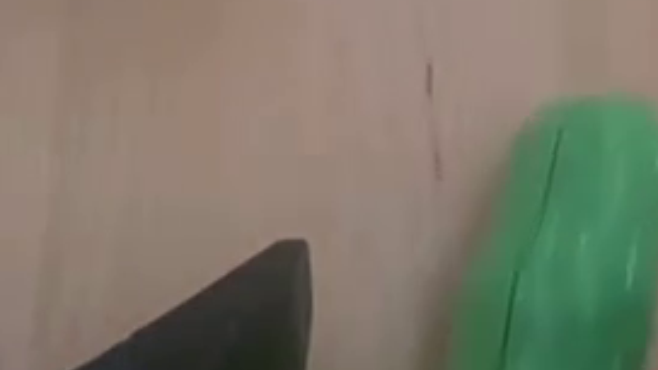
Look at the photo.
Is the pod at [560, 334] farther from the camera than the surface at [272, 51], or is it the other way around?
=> The surface at [272, 51]
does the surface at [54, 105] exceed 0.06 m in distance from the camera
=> Yes
